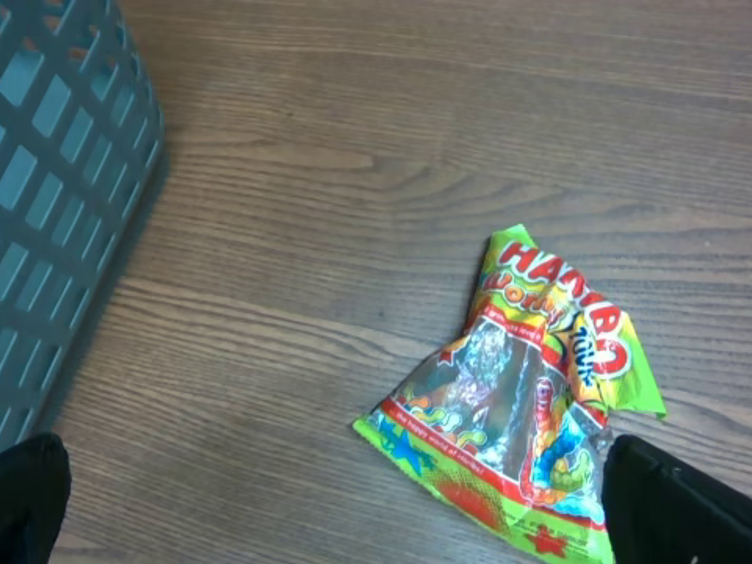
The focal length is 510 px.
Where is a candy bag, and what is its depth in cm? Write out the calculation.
Location: (489, 425)
Edge pixels: (467, 513), (618, 309)
Apparent size = √((618 − 467)² + (513 − 309)²) = 254 px
Real size ≈ 13.4 cm
Depth = focal length × real size / apparent size = 510 × 13.4 / 254 = 26.9 cm
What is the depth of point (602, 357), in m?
0.26
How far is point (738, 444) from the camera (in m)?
0.28
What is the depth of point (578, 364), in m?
0.26
